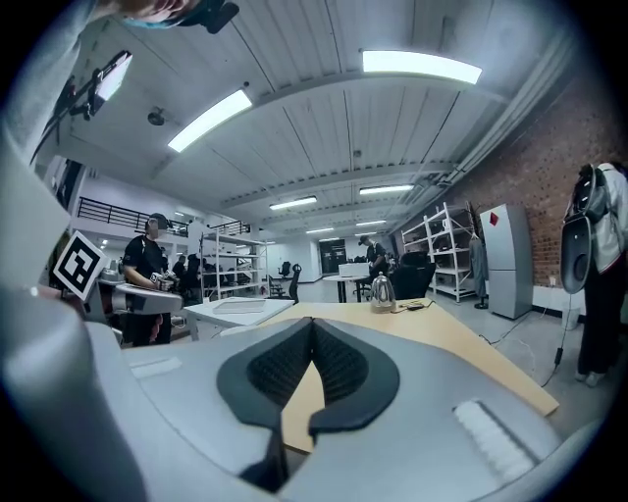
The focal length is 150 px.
(1) farther from camera: the spot at <415, 196> than the spot at <274, 140>?
Solution: Yes
(2) Tell me if the spot at <430, 243> is beyond 7 m from the camera.
Solution: No
(3) What is the distance between the camera and the spot at <426, 303>? Give it in m.
Solution: 0.75 m
(4) Give me the depth of the spot at <245, 209>. Give it in m.
Solution: 4.21 m
(5) Estimate the distance from the camera to the spot at <396, 298>. Give it in m.
Solution: 1.38 m
